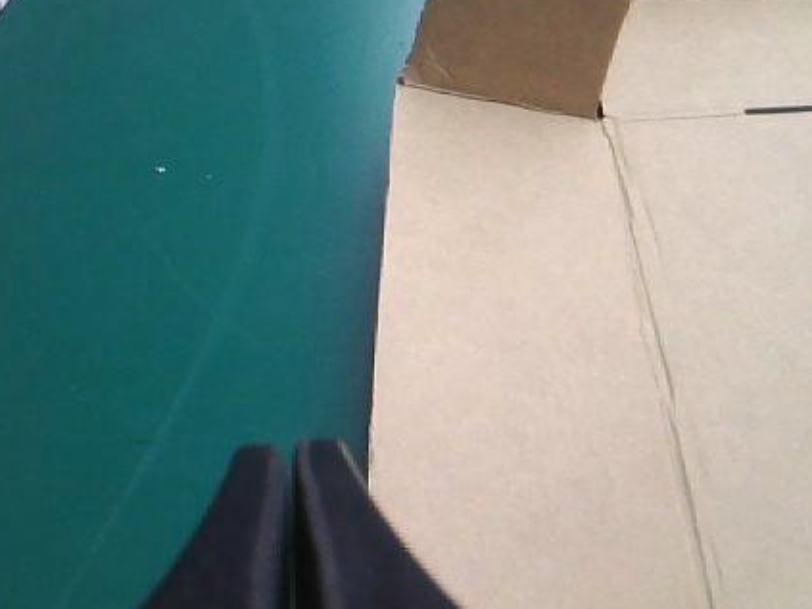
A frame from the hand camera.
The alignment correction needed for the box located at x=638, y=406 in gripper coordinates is 12.4 centimetres to the right and 9.0 centimetres down.
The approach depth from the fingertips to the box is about 18.7 centimetres.
